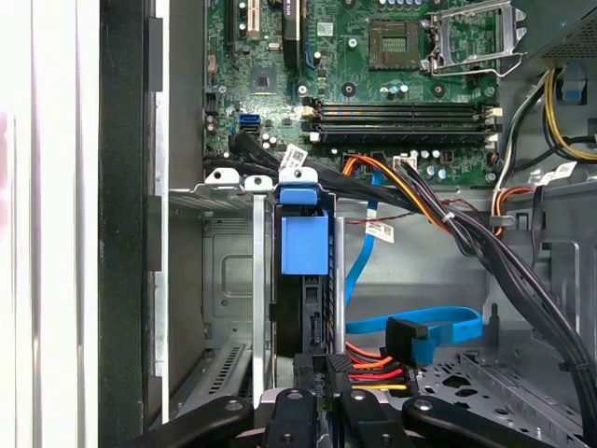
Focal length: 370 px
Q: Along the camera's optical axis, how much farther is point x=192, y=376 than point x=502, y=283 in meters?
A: 0.040 metres
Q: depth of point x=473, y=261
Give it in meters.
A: 0.326 metres
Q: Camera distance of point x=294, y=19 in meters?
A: 0.241 metres
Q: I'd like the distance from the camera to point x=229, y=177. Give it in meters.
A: 0.166 metres
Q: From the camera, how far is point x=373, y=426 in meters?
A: 0.091 metres
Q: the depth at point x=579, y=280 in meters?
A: 0.219 metres
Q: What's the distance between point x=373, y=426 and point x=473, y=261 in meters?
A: 0.273 metres
